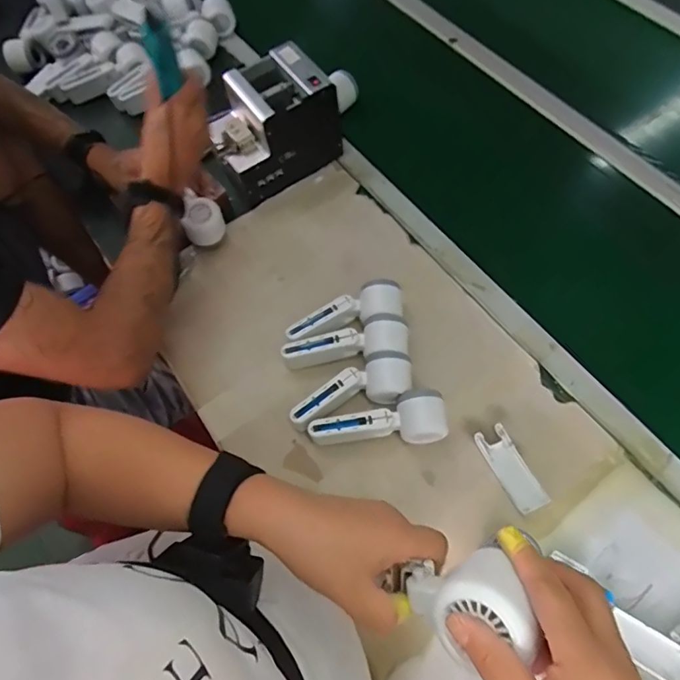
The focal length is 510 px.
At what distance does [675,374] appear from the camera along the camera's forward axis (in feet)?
2.772

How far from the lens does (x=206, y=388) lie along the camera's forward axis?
73.9cm

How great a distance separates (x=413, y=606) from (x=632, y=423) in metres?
0.441

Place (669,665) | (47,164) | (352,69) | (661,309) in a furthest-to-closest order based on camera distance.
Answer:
(352,69)
(661,309)
(47,164)
(669,665)

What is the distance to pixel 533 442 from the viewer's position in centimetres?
63.8

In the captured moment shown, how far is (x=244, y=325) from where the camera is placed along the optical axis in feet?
2.412

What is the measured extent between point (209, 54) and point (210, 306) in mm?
545

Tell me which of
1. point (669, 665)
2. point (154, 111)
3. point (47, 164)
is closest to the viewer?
point (669, 665)

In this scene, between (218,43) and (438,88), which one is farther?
(438,88)

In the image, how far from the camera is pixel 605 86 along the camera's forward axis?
161.6 cm

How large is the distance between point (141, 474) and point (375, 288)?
0.397 m

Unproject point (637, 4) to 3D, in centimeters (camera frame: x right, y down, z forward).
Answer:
(58.3, -65.9, 99.0)

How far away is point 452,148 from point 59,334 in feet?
3.207

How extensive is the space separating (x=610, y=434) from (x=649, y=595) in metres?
0.175

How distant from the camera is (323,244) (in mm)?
752

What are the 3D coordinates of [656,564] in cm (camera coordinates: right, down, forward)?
(34.5, 24.5, 55.1)

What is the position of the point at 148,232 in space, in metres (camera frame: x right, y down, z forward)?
(-0.230, -0.129, 0.608)

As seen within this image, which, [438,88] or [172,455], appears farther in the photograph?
[438,88]

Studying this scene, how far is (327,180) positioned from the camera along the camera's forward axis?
0.802 meters

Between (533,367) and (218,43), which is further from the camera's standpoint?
(218,43)

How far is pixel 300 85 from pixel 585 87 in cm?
144.6

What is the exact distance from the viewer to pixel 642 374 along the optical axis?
0.866 meters

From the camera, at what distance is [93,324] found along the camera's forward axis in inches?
22.00
